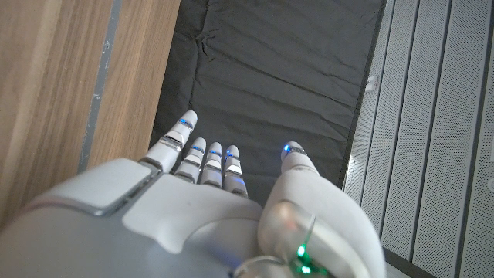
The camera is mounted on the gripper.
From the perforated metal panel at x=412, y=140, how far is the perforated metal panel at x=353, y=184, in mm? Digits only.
539

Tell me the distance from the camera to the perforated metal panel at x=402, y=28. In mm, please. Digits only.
1403

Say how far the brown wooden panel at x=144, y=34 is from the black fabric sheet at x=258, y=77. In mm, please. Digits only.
432

